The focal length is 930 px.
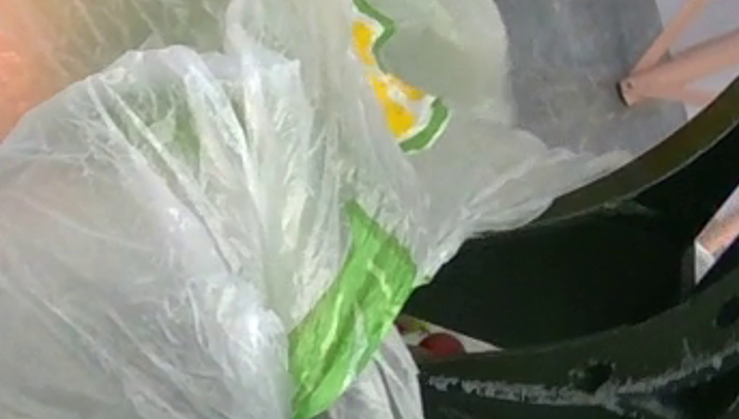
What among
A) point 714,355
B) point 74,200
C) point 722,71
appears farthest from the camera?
point 722,71

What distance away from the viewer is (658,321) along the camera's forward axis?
19.8 centimetres

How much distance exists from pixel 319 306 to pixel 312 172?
17 mm

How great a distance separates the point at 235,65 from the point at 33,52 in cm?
3.3

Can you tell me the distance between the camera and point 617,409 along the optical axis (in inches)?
7.82

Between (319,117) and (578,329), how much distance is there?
16.2cm

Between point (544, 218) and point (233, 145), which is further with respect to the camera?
point (544, 218)

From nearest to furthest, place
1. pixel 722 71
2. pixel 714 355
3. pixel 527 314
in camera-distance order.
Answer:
pixel 714 355, pixel 527 314, pixel 722 71

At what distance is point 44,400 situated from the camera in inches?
4.41

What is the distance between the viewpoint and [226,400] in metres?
0.109

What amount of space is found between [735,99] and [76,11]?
16.1 cm

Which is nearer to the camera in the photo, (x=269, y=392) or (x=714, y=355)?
(x=269, y=392)

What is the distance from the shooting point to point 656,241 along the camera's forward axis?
0.804 feet

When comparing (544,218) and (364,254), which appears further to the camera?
(544,218)

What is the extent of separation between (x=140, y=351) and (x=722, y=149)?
0.165 metres

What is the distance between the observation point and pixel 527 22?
24.56 inches

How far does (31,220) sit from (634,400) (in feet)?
0.435

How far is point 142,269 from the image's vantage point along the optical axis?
0.107m

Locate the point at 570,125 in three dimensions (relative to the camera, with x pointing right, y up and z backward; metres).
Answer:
(0.130, 0.053, -0.632)

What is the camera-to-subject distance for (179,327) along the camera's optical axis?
0.107m

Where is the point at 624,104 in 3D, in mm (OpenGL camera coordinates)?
(182, 74, -701)

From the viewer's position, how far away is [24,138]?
10.9 cm

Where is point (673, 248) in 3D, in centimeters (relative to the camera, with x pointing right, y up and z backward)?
(7.7, -1.0, -24.5)
